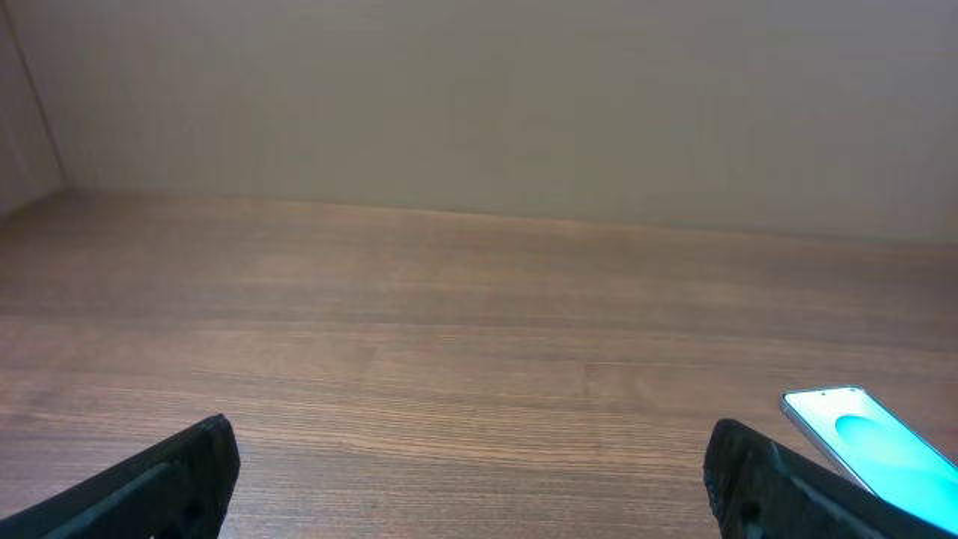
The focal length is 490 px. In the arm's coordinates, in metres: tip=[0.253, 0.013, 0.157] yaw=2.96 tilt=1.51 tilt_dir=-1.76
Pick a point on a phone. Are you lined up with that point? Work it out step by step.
Phone: at (873, 448)
Spot straight below the gripper: below the picture
Offset right in the picture ≈ 0.268 m
Offset up in the picture ≈ 0.149 m
Picture right, in the arm's axes = (cos(yaw), sin(yaw)) = (cos(2.96), sin(2.96)) = (-0.984, 0.181)
Picture up, in the arm's axes = (-sin(yaw), cos(yaw)) = (-0.181, -0.984)
Move = offset right × picture right + offset up × picture up = 0.268 × (-0.984, 0.181) + 0.149 × (-0.181, -0.984) = (-0.291, -0.098) m
Target = tip + move = (0.253, 0.013) + (-0.291, -0.098) = (-0.038, -0.085) m
Distance to move = √((-0.291)² + (-0.098)²) = 0.307 m
Lined up (within 0.02 m)? 0.307 ≥ 0.02, so no
